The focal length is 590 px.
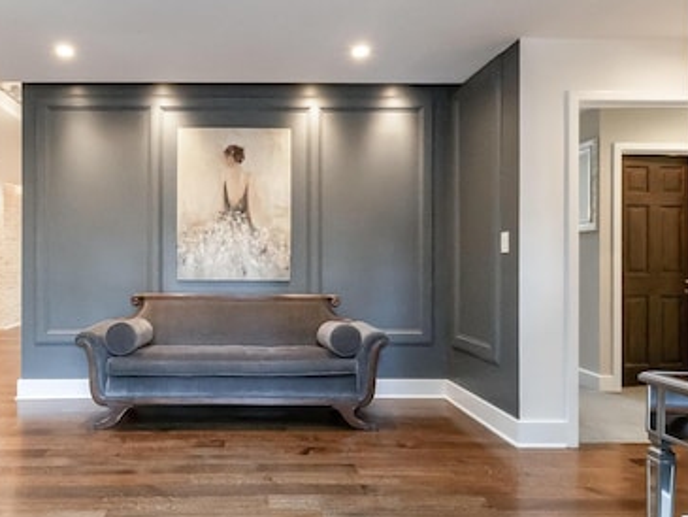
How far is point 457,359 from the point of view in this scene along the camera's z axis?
178 inches

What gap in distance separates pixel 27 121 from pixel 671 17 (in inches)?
160

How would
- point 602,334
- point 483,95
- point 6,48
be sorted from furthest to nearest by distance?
point 602,334 → point 483,95 → point 6,48

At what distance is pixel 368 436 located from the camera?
3571 millimetres

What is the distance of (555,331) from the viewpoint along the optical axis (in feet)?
12.0

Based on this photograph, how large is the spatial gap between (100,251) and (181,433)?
62.1 inches

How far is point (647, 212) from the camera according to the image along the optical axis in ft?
18.2

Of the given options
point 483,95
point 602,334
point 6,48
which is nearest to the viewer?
point 6,48

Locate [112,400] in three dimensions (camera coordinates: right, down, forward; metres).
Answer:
(-1.46, 0.90, 3.50)

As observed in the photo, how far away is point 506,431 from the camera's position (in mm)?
3711

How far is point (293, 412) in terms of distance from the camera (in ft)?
13.4

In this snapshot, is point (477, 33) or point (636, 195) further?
point (636, 195)

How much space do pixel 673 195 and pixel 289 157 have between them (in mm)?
3377

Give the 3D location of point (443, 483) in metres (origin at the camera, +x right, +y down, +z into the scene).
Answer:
(0.44, 1.05, 2.84)

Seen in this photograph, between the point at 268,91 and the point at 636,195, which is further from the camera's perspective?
the point at 636,195

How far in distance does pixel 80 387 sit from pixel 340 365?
1.97 m

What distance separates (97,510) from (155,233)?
237cm

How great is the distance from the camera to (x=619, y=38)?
147 inches

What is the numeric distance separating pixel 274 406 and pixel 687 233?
397cm

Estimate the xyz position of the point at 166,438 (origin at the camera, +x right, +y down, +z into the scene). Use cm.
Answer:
(-105, 106, 333)

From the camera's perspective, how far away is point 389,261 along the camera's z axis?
15.1 feet

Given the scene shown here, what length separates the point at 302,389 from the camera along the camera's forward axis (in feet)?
12.2

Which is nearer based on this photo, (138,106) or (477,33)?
(477,33)
